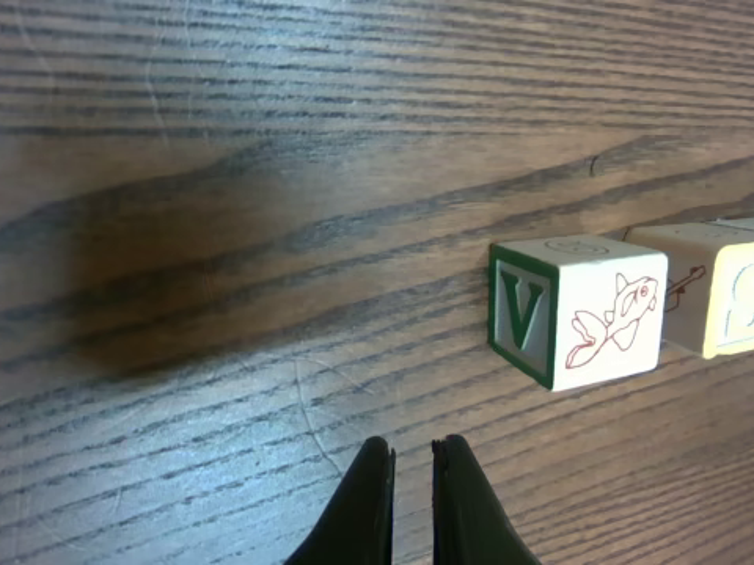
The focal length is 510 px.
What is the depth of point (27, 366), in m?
0.10
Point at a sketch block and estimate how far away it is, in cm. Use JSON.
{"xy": [580, 283], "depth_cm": 11.0}
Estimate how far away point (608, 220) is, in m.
0.15
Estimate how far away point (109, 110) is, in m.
0.10
